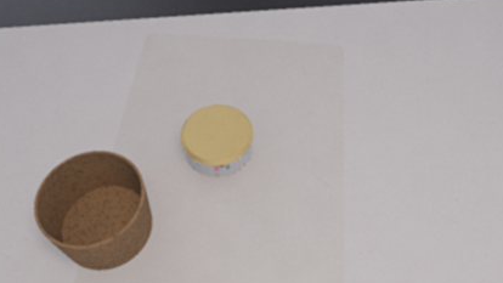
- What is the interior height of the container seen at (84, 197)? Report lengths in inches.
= 2.6
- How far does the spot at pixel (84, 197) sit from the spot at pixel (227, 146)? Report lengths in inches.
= 6.7
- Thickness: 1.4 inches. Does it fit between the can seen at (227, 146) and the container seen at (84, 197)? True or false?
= true
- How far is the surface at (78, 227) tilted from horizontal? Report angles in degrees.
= 0
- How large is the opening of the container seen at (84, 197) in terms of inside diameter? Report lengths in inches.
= 4.0
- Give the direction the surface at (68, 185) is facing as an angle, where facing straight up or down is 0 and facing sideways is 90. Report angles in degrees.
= 86
